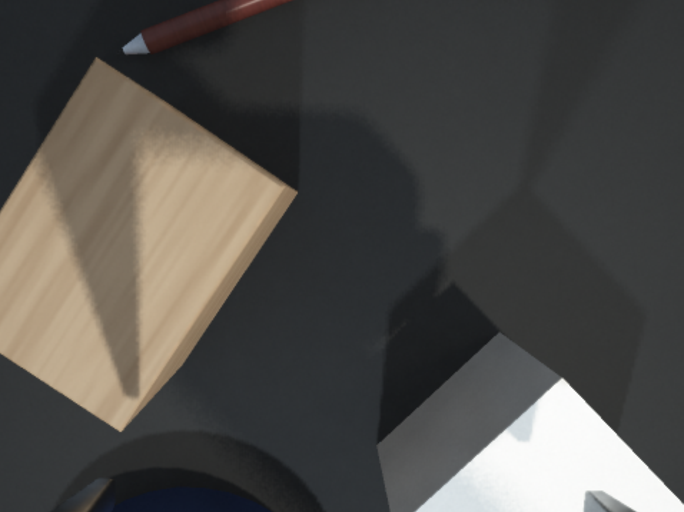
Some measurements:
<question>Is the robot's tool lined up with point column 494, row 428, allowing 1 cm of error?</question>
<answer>No</answer>
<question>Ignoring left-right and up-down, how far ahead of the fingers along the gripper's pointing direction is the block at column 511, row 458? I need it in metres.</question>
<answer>0.023 m more.</answer>
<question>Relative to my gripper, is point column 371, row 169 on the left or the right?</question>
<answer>The answer is right.</answer>
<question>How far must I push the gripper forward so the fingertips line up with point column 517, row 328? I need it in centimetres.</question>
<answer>It's 7.6 cm.</answer>
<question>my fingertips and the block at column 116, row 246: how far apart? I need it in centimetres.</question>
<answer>It's 7.1 cm.</answer>
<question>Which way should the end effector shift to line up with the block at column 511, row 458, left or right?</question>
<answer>It's right for the block at column 511, row 458.</answer>
